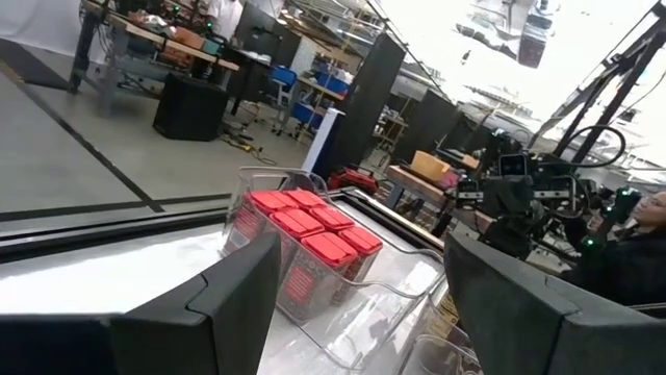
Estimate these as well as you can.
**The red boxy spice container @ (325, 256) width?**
About 56 millimetres.

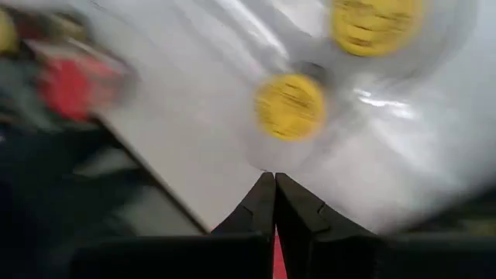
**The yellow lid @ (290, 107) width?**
About 48 millimetres.

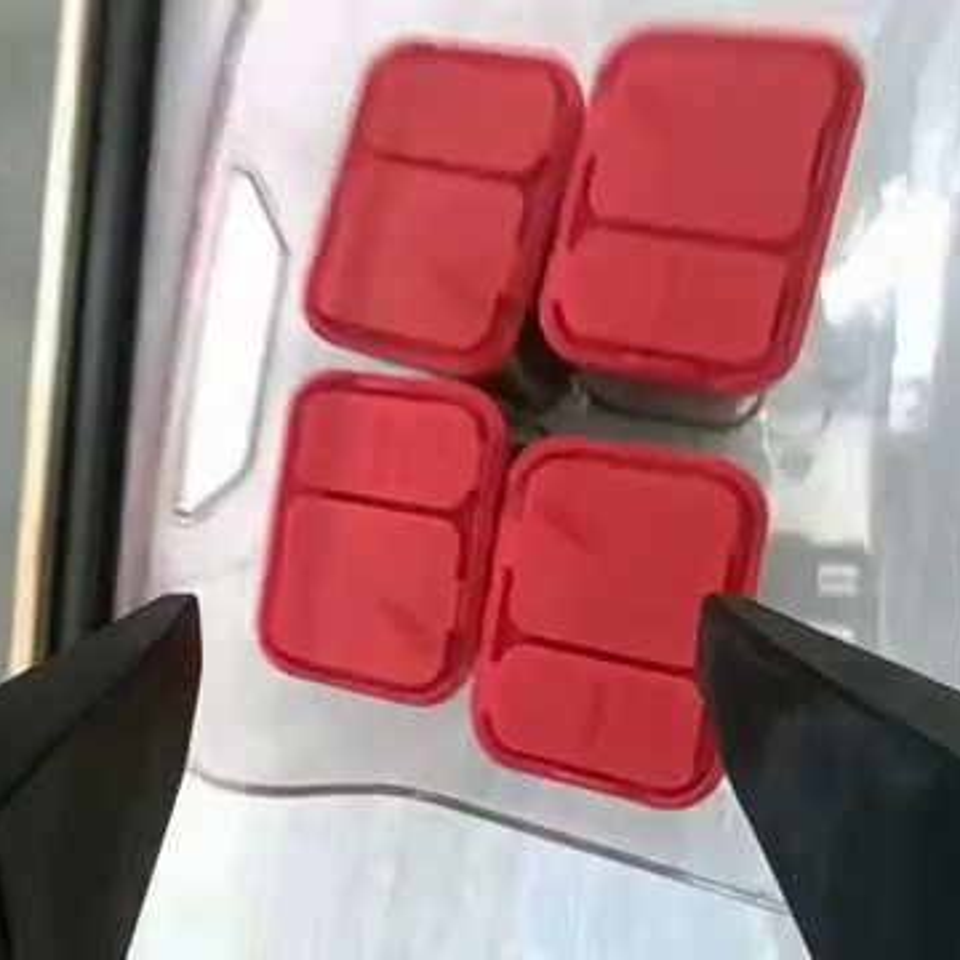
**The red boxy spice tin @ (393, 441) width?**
About 47 millimetres.

